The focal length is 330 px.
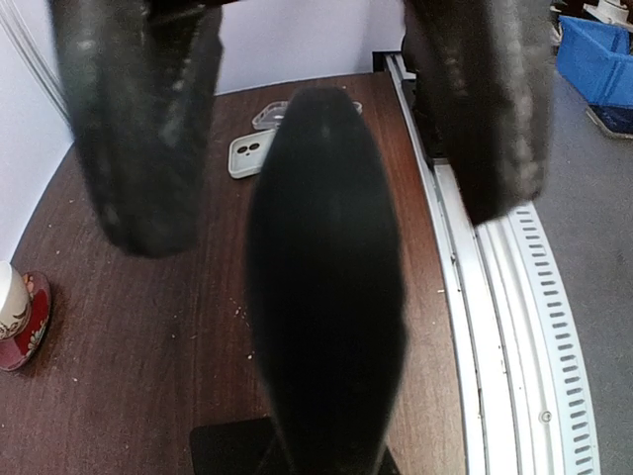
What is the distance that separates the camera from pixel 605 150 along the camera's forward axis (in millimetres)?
367

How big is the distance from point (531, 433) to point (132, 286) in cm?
44.6

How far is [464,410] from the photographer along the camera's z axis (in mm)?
241

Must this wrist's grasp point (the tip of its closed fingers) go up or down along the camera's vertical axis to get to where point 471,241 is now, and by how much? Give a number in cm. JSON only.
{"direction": "up", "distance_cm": 5.9}

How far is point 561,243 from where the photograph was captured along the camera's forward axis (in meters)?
0.304

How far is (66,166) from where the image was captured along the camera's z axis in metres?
0.544

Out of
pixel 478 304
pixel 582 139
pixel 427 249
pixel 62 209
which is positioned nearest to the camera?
pixel 478 304

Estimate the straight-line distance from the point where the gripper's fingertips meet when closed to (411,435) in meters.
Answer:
0.189

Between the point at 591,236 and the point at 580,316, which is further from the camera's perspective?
the point at 591,236

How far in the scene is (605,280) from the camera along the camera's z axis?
272mm

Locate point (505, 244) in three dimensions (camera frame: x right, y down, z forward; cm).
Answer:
(18.9, -0.3, 31.5)

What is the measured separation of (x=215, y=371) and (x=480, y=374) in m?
0.241

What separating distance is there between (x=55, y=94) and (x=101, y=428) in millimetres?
727

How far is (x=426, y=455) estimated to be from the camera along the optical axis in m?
0.226

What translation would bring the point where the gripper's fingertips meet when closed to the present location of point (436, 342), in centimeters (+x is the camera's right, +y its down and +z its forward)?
(9.8, 3.1, 18.3)

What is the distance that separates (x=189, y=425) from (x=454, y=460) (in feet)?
0.773

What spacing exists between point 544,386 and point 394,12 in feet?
1.933

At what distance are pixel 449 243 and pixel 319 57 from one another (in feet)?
1.439

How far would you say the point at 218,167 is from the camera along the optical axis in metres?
0.441

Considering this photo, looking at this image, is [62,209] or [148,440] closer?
[148,440]

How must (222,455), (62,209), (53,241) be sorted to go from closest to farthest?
(222,455) < (53,241) < (62,209)

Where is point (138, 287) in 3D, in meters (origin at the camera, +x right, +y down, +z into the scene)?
(-0.221, 0.047, 0.352)

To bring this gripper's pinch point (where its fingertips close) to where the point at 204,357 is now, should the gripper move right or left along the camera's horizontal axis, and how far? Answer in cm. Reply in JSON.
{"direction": "left", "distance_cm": 11.9}

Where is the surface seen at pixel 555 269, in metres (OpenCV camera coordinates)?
(0.239, 0.022, 0.290)

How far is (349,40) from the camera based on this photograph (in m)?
0.527

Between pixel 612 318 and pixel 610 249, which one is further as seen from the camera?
pixel 610 249

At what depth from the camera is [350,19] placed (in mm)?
491
